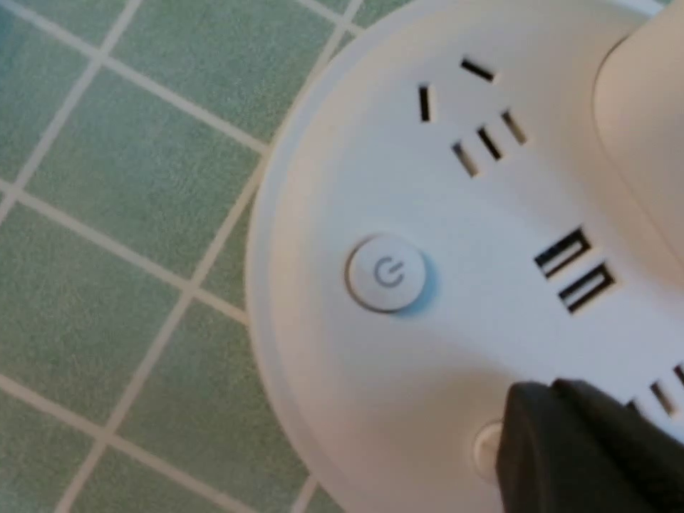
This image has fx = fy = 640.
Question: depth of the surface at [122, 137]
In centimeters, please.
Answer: 15.3 centimeters

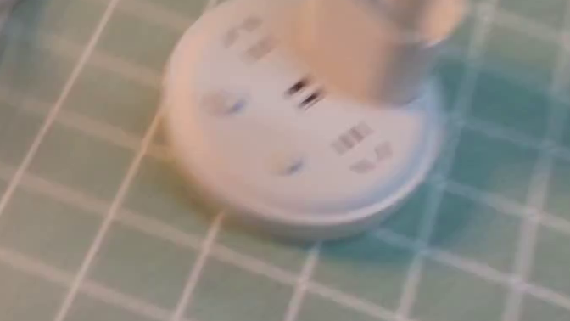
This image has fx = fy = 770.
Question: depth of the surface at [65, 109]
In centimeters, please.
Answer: 38.5 centimeters

